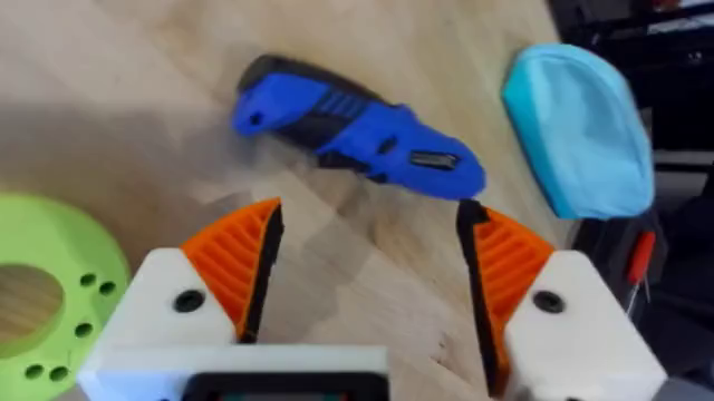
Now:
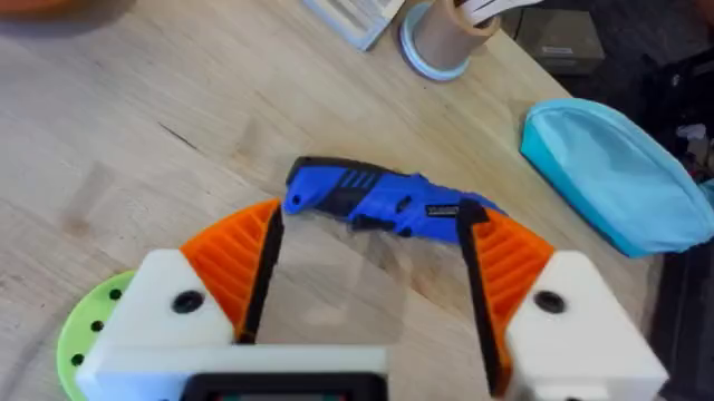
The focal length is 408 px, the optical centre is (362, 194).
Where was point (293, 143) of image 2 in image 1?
[257, 28]
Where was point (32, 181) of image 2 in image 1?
out of view
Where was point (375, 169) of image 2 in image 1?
[362, 94]
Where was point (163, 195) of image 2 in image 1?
[39, 72]
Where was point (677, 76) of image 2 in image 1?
[597, 35]
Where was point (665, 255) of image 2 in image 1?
[586, 219]
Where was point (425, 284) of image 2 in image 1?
[380, 234]
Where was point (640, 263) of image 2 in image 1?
[564, 222]
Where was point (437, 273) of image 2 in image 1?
[397, 222]
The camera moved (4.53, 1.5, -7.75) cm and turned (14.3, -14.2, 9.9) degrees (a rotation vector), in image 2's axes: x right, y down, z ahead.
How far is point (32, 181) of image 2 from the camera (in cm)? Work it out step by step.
Match in image 1: out of view, so can't triangulate
Estimated depth ≈ 25.0 cm
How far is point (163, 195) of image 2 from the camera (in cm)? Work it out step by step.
Match in image 1: (39, 72)
Lens distortion: small
With the camera's turn undone = (39, 72) rotated by (-14.3, 14.2, -9.9) degrees = (179, 226)
Parallax in y = 226 - 195 = 31 px
Pixels from centre = 226 - 194 = 32 px
Depth = (focal length * move down - pixels from centre * move ahead) / parallax = (408 * 1.5 - 32 * (-7.75)) / 31 = (612 - (-248)) / 31 = 860 / 31 = 27.7 cm
